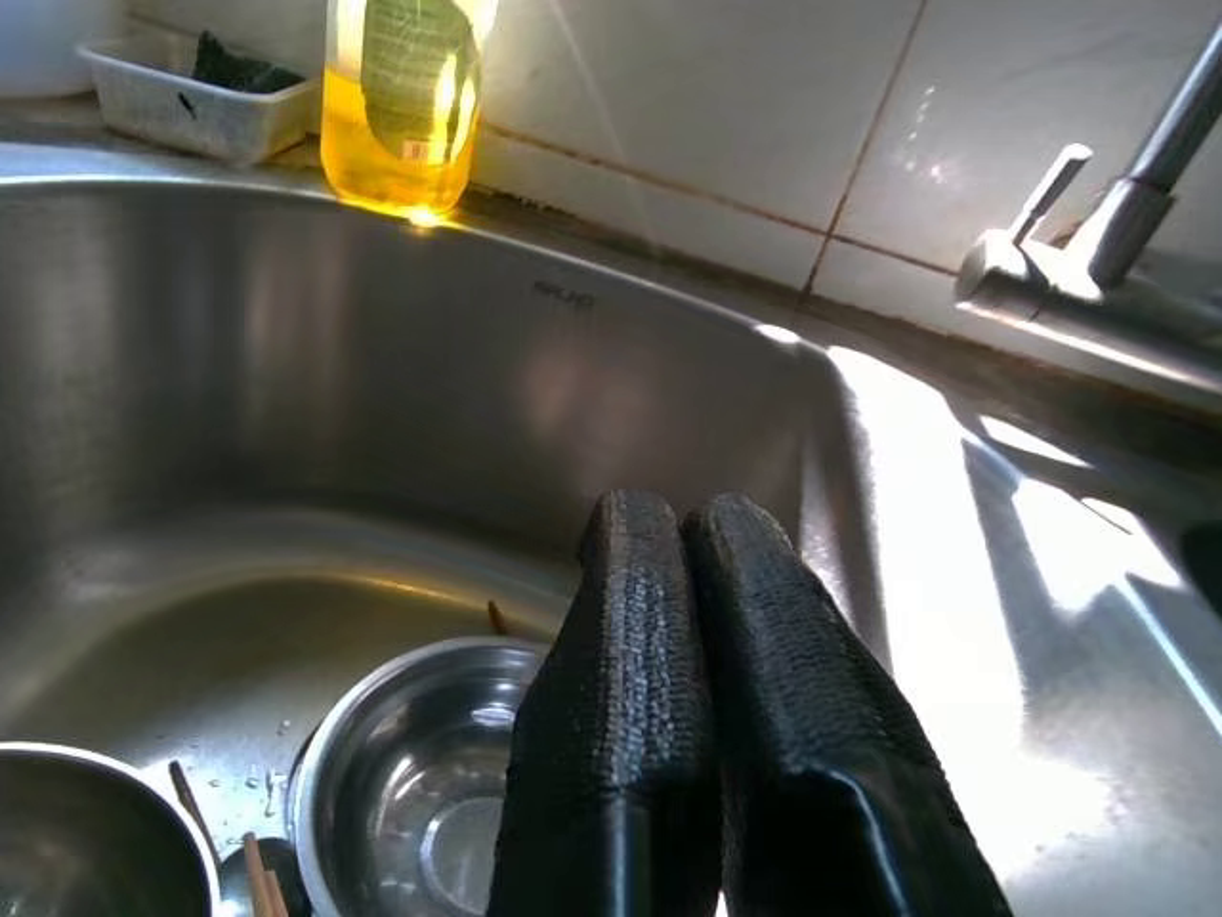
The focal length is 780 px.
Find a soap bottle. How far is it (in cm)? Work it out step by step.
Location: (401, 77)
Edges: (323, 101), (478, 113)
Span in pixels = sqrt((478 - 323)^2 + (113 - 101)^2) = 155 px
Physical span ≈ 7.1 cm
Depth = focal length * physical span / span in pixels = 780 * 7.1 / 155 = 35.7 cm
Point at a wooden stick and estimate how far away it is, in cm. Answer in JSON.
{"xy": [252, 854], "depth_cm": 27.3}
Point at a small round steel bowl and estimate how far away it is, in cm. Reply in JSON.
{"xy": [401, 778], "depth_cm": 32.6}
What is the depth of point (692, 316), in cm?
37.4
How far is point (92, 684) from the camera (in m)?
0.33
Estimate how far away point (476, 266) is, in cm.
37.8
